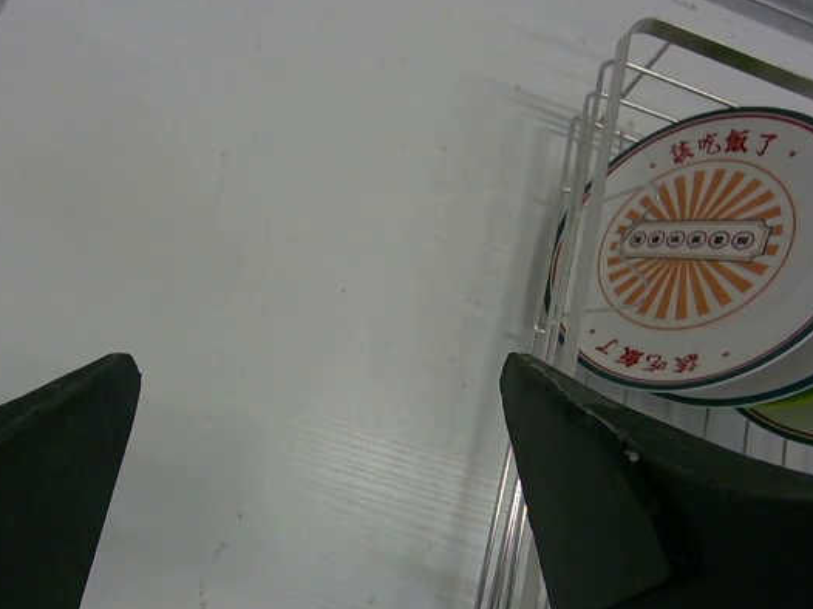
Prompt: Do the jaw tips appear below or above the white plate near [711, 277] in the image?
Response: below

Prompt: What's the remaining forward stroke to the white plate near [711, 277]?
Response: 135 mm

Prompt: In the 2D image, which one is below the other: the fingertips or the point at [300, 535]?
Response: the point at [300, 535]

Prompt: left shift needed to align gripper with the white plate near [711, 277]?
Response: no

